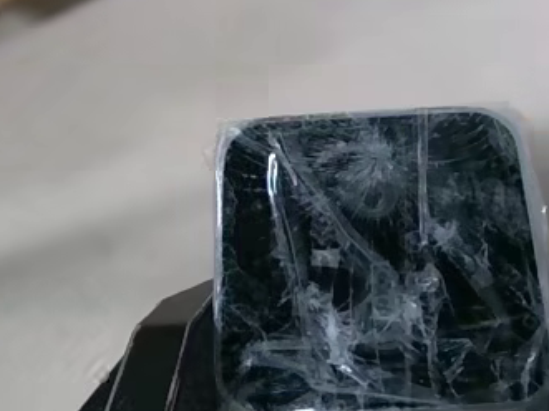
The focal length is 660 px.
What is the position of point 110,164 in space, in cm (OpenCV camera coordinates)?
(-2.9, -0.7, 12.2)

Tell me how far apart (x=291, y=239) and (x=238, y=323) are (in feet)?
0.040

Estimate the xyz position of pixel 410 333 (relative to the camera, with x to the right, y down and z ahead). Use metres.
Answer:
(0.016, 0.015, 0.075)

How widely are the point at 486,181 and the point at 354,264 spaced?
20 millimetres

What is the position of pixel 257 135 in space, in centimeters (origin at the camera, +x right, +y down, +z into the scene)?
(-0.2, -0.9, 8.6)

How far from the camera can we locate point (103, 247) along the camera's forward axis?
11.4 cm

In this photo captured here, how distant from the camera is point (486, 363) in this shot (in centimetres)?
7.3

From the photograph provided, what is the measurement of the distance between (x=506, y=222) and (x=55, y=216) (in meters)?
0.077

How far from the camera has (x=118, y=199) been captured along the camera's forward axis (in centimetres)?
11.8

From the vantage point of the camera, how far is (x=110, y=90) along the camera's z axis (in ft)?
0.421

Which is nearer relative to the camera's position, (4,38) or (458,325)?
(458,325)

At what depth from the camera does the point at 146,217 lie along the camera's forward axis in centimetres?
11.6

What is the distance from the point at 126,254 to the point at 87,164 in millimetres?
20

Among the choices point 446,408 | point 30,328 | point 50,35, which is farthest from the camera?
point 50,35

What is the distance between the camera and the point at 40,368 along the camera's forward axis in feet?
0.346

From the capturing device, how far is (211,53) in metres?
0.130

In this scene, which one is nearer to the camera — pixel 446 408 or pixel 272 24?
pixel 446 408

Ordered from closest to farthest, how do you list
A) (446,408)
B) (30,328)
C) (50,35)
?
(446,408)
(30,328)
(50,35)

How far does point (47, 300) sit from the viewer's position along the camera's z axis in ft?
0.364

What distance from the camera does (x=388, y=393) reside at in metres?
0.073

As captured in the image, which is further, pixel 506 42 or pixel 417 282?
pixel 506 42

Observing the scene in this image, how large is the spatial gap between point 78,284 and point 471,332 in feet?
0.220
